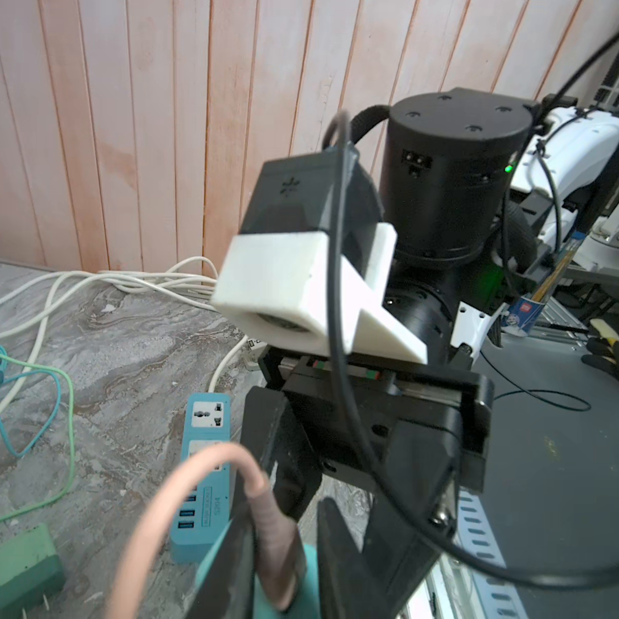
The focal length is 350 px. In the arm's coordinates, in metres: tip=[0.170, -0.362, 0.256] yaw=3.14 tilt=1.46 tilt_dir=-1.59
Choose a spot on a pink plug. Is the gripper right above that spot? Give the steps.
Pink plug: pixel (272, 535)
Going straight down, the gripper lands at: (287, 512)
Offset right in the image ≈ -0.005 m
Offset up in the image ≈ -0.009 m
Image right, in the arm's axes = (cos(yaw), sin(yaw)) = (cos(3.14), sin(3.14)) = (-1.000, 0.002)
Image up, in the arm's axes = (-sin(yaw), cos(yaw)) = (-0.002, -1.000)
Move = offset right × image right + offset up × image up = -0.005 × (-1.000, 0.002) + (-0.009) × (-0.002, -1.000) = (0.005, 0.009) m
Goal = tip + move = (0.170, -0.362) + (0.005, 0.009) = (0.175, -0.353) m
Length of the move = √(0.005² + 0.009²) = 0.010 m
Lined up (within 0.02 m)? 0.010 < 0.02, so yes
